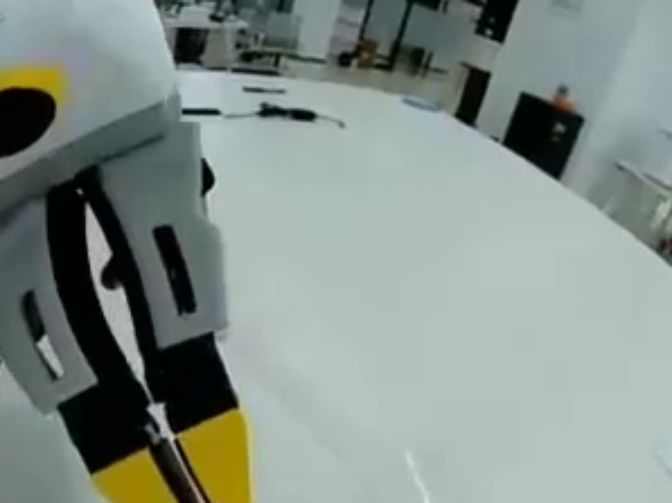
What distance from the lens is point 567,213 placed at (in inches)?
39.13

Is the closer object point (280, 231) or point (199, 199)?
point (199, 199)

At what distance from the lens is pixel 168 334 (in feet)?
0.43

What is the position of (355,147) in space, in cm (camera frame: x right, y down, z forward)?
(3.7, -22.1, 99.6)

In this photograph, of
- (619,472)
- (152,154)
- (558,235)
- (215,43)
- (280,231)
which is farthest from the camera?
(215,43)

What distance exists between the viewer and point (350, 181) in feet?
2.64

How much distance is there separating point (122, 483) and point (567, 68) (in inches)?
116.08

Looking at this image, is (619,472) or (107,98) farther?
(619,472)

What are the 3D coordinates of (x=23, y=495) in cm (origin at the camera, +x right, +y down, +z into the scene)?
(-20.5, 14.1, 22.6)

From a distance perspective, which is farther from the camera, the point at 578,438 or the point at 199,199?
the point at 578,438

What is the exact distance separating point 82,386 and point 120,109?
8.0 centimetres

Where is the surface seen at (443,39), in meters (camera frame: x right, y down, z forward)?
(1.368, -2.960, 5.966)

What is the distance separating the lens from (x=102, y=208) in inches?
5.21

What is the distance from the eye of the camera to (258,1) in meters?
6.04

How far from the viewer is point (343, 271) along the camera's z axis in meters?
0.54

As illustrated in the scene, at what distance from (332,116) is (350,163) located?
0.38m

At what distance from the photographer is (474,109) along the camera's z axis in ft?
10.81

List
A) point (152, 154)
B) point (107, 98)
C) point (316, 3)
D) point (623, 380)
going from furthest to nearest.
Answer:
point (316, 3) > point (623, 380) > point (152, 154) > point (107, 98)

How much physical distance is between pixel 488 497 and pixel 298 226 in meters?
0.41

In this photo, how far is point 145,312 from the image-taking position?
0.436 ft

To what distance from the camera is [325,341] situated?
422 mm

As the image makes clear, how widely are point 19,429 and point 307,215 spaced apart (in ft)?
1.50

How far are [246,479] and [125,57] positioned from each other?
0.406ft
